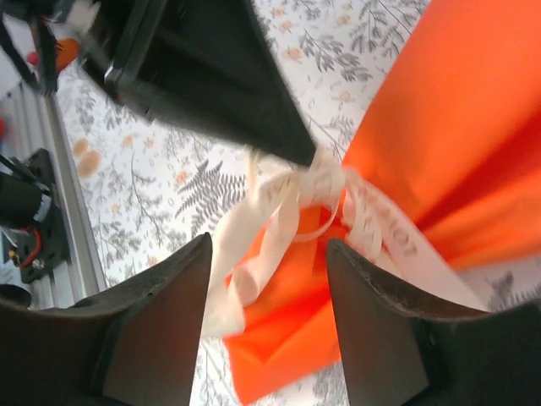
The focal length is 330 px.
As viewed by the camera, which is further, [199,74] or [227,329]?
[227,329]

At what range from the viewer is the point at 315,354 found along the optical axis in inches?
8.23

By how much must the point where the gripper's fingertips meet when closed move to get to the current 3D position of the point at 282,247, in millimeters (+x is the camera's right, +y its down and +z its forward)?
(8, 7, 41)

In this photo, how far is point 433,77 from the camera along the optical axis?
8.17 inches

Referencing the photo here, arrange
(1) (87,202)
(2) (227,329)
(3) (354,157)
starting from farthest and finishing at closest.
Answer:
(1) (87,202)
(3) (354,157)
(2) (227,329)

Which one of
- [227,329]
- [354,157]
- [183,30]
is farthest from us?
[354,157]

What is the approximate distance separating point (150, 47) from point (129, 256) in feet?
0.96

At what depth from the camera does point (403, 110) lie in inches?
8.67

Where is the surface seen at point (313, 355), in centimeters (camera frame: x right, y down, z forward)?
(2.6, 9.7, 20.9)

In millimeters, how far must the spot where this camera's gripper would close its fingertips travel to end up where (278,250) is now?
43

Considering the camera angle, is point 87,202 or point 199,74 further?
point 87,202

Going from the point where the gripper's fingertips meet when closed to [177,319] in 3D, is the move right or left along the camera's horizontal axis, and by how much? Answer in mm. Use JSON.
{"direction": "left", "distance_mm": 26}

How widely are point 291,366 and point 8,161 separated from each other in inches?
18.16

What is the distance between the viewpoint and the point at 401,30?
32.6cm

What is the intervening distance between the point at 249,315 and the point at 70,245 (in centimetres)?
30.9

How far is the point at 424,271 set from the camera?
0.20 m

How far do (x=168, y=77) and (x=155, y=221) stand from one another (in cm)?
25.9

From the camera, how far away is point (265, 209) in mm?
167

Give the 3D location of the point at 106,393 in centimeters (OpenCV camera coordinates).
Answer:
(-3.2, 3.6, 6.3)

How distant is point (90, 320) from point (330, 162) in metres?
0.13

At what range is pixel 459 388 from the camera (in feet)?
0.17

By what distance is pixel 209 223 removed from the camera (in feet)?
1.10

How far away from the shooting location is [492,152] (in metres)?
0.19

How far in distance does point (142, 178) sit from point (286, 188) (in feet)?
0.92

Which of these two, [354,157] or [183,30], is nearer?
[183,30]

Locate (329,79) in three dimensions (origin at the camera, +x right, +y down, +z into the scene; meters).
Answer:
(0.058, -0.125, 0.340)

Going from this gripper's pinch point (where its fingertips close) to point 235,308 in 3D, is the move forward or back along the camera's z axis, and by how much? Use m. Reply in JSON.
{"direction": "forward", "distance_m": 0.027}
